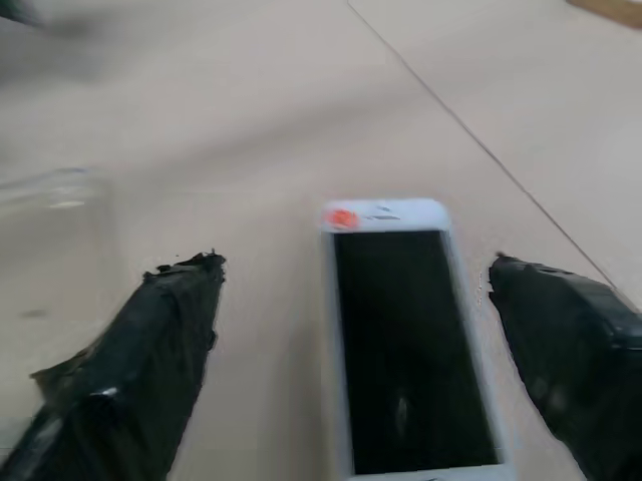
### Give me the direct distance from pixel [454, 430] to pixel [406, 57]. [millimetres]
Measured point to point, pixel [454, 430] and pixel [406, 57] are 203mm apart.

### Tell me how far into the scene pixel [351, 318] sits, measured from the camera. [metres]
From where the picture was taken, pixel [351, 318] is about 0.135m away.

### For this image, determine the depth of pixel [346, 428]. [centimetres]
Looking through the camera, pixel [346, 428] is about 11.6cm away.

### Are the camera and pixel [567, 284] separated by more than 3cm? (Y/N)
Y.

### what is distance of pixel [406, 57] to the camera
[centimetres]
Pixel [406, 57] lies at roughly 23.4cm from the camera.

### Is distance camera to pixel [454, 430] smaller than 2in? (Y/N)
N.

